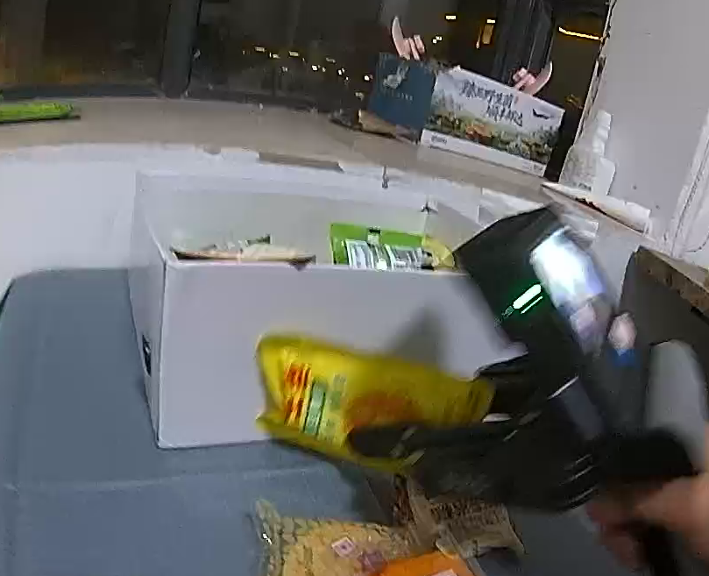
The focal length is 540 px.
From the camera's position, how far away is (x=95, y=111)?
0.682 m

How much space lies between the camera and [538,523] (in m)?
0.313

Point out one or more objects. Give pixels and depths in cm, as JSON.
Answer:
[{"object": "yellow snack packet", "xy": [369, 401], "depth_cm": 28.7}, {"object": "worktop", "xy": [141, 532], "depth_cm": 23.3}, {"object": "white box", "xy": [218, 334], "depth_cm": 27.2}]

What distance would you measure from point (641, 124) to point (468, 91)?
32.2 centimetres

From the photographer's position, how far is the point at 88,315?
0.416 m

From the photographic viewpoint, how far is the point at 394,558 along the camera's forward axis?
0.232 m

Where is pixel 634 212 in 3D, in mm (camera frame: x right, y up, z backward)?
(483, 159, -850)

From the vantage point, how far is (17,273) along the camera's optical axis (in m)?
0.468

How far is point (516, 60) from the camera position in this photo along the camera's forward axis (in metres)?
1.166

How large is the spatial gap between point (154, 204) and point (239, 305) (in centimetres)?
20.4

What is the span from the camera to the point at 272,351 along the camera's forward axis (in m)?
0.287

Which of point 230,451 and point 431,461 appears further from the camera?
point 230,451

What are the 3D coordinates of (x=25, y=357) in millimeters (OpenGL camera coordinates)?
(-242, -39, -346)

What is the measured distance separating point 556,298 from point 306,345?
144 mm

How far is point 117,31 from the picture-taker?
882 mm

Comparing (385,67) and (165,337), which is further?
(385,67)

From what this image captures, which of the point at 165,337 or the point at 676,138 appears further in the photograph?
the point at 676,138

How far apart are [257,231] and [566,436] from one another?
345 millimetres
